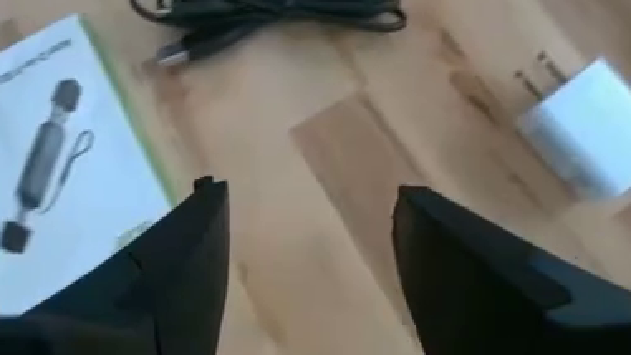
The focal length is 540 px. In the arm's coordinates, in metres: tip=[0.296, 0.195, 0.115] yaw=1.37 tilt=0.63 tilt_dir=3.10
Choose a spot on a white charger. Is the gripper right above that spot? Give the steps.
White charger: at (597, 131)
Spot straight below the gripper: (326, 226)
Gap right in the image ≈ 0.103 m
Gap up in the image ≈ 0.033 m
Image right, in the arm's axes = (cos(yaw), sin(yaw)) = (cos(1.37), sin(1.37)) = (0.199, 0.980)
Image up, in the arm's axes = (-sin(yaw), cos(yaw)) = (-0.980, 0.199)
Move = gap right × image right + gap up × image up = 0.103 × (0.199, 0.980) + 0.033 × (-0.980, 0.199) = (-0.012, 0.108) m
Target = tip + move = (0.296, 0.195) + (-0.012, 0.108) = (0.284, 0.303) m
Length of the move = √((-0.012)² + 0.108²) = 0.109 m
Lined up (within 0.02 m)? 0.109 ≥ 0.02, so no
